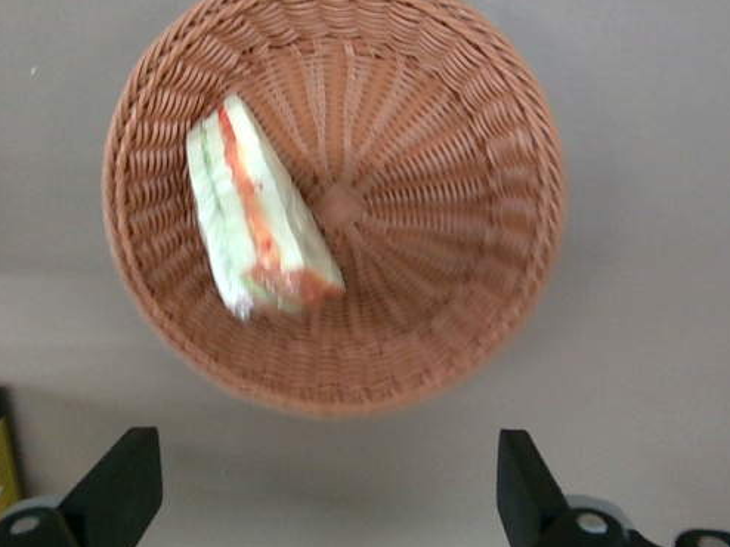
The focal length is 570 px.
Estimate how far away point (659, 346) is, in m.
0.449
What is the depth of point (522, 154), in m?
0.369
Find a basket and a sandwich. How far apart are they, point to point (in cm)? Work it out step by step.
Basket: at (520, 111), depth ≈ 35.2 cm
Sandwich: at (259, 212), depth ≈ 31.5 cm
Difference across the image ≈ 16.6 cm
Depth difference = 35.2 - 31.5 = 3.7 cm
Straight-line distance = √(difference across the image² + depth difference²) = √(16.6² + 3.7²) = 17.0 cm
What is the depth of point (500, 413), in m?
0.469
